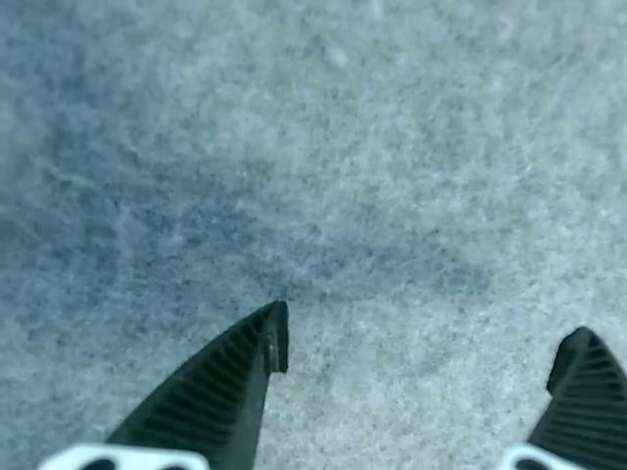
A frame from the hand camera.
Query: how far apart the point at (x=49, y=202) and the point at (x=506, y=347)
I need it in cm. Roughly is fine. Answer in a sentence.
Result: The distance separating the point at (x=49, y=202) and the point at (x=506, y=347) is roughly 15 centimeters.
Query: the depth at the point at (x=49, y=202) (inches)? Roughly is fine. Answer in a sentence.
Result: The point at (x=49, y=202) sits 5 inches from the camera.
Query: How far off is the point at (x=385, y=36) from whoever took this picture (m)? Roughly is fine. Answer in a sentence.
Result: Along the camera's viewing axis, the point at (x=385, y=36) is 0.14 meters out.
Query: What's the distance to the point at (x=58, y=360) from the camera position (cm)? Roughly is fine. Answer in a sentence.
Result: The estimated depth of the point at (x=58, y=360) from the camera is 13 centimeters.
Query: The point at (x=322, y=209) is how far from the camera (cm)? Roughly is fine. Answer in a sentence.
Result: From where the picture was taken, the point at (x=322, y=209) is about 14 centimeters away.
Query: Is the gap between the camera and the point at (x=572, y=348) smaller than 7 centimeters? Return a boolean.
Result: false
